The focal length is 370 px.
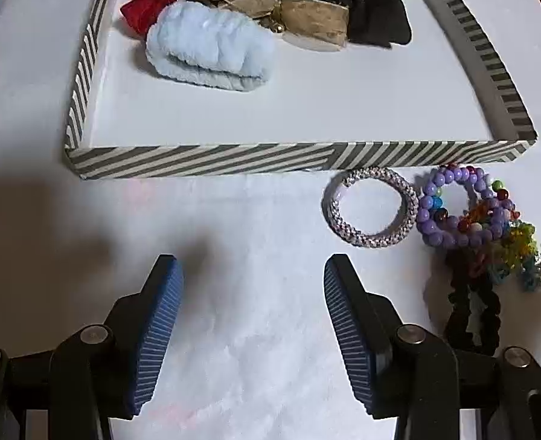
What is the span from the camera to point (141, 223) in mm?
203

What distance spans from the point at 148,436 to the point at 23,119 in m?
0.21

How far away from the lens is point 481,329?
213mm

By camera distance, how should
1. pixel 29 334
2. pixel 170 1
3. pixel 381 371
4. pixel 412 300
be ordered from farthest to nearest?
pixel 170 1 > pixel 412 300 > pixel 29 334 > pixel 381 371

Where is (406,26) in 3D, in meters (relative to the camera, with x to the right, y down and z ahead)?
(0.116, -0.156, 0.263)

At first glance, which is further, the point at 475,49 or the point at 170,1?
the point at 475,49

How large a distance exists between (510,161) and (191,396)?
297mm

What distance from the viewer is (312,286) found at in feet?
0.68

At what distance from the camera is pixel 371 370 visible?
2.96 inches

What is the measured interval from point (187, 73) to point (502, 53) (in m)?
0.35

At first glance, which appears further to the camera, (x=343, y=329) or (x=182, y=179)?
(x=182, y=179)

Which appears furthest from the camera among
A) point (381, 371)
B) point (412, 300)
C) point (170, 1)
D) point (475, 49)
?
point (475, 49)

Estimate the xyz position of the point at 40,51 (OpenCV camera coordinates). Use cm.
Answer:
(-18.3, -12.8, 23.0)

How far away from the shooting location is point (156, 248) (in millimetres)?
199

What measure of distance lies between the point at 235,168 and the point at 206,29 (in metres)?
0.09

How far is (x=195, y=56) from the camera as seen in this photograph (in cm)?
21.1

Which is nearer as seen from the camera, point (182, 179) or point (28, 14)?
point (182, 179)

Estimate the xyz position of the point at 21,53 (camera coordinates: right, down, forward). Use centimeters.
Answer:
(-20.0, -12.7, 22.6)

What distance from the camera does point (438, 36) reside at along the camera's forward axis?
0.31 meters

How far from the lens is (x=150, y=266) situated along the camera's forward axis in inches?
7.70

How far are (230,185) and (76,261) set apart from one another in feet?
0.33

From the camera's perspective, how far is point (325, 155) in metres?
0.21

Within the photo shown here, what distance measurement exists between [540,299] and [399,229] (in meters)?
0.14
